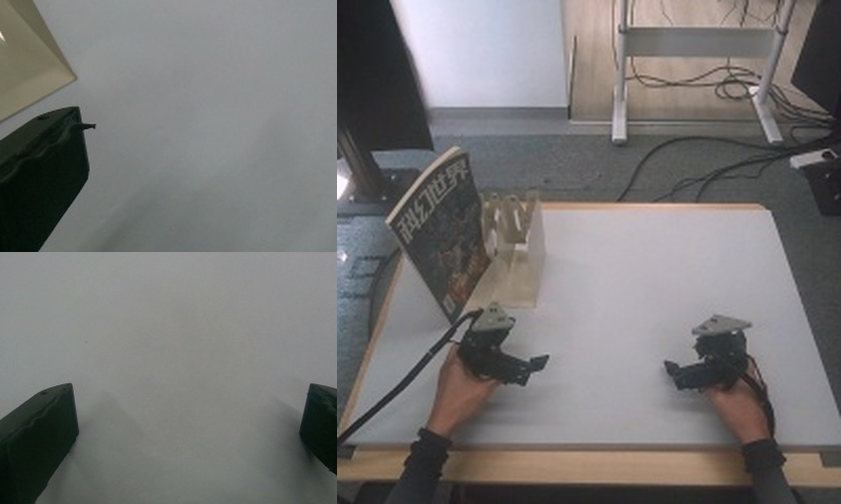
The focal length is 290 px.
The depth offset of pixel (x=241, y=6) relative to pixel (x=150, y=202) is 6.6 cm.
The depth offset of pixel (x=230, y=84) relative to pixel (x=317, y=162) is 2.7 cm.
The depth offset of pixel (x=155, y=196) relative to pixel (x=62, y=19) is -6.3 cm.
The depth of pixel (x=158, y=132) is 15.1 cm.
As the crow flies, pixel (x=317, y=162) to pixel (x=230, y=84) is 6.3 cm.
